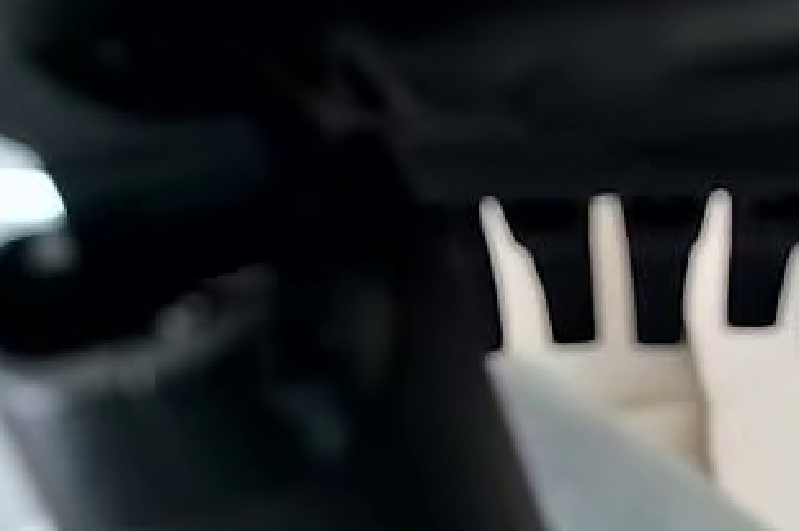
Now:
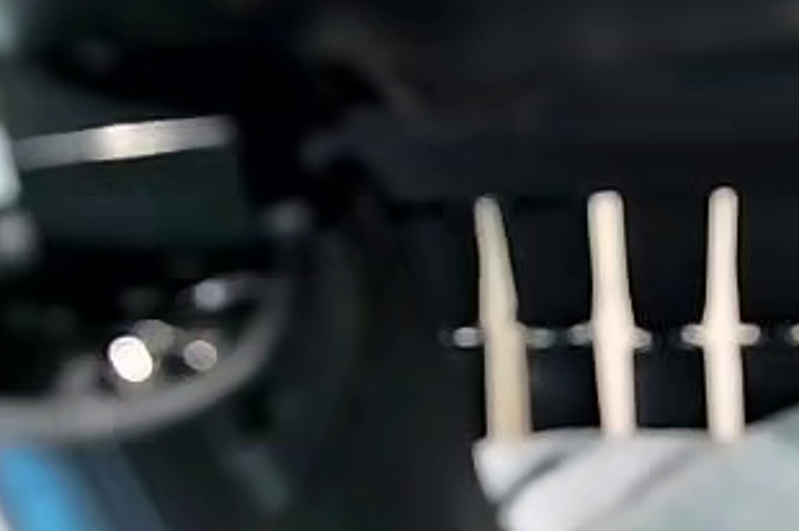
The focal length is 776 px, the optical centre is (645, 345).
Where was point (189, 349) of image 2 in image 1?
moved
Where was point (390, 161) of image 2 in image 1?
on the gripper
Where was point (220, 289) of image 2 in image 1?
moved
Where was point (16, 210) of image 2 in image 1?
on the gripper
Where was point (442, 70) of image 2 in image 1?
on the gripper
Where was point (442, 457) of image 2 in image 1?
on the gripper
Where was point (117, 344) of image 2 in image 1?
moved
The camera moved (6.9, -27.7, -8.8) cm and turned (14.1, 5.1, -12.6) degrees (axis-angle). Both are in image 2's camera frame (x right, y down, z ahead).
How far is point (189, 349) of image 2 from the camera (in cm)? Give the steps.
Match in image 1: it moved, so can't triangulate
Depth ≈ 5.9 cm
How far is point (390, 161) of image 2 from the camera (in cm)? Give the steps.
Match in image 1: it moves with the camera, so can't triangulate
Depth ≈ 6.9 cm
